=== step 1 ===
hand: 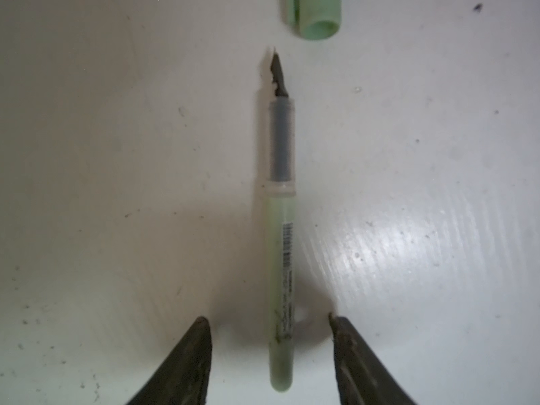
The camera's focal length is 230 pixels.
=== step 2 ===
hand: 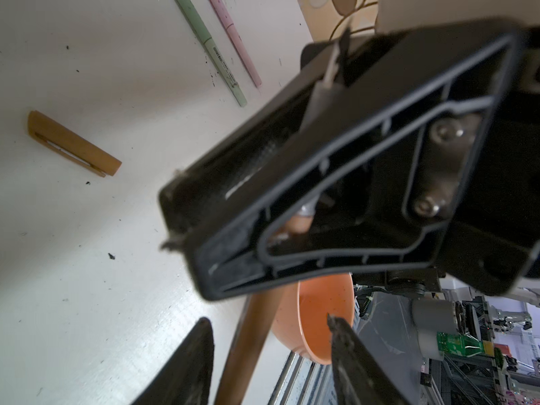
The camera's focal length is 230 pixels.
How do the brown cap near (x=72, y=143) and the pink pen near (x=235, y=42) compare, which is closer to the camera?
It's the brown cap.
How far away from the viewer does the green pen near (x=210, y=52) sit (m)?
0.278 metres or so.
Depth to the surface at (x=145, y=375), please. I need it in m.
It's roughly 0.181 metres from the lens.
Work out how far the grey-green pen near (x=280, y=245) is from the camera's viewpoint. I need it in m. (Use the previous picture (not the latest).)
The grey-green pen near (x=280, y=245) sits about 0.085 metres away.
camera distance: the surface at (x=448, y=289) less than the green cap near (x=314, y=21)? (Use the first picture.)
nope
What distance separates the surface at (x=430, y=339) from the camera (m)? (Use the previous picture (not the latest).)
The camera is 0.098 metres from the surface at (x=430, y=339).
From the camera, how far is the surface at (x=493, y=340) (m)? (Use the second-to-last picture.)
Somewhere near 0.097 metres.
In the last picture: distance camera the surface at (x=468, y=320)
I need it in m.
About 0.617 metres from the camera.
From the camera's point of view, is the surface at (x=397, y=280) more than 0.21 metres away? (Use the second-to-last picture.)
nope
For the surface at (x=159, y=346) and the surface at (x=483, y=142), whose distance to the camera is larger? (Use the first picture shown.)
The surface at (x=159, y=346) is further.
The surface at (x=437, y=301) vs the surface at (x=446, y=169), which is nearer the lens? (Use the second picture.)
The surface at (x=446, y=169) sits closer.
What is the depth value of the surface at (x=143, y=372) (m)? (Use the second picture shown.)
It's 0.181 metres away.
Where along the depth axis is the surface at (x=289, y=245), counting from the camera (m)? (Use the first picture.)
About 0.085 metres from the camera.
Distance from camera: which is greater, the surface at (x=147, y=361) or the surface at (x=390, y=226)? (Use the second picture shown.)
The surface at (x=147, y=361), it's more distant.
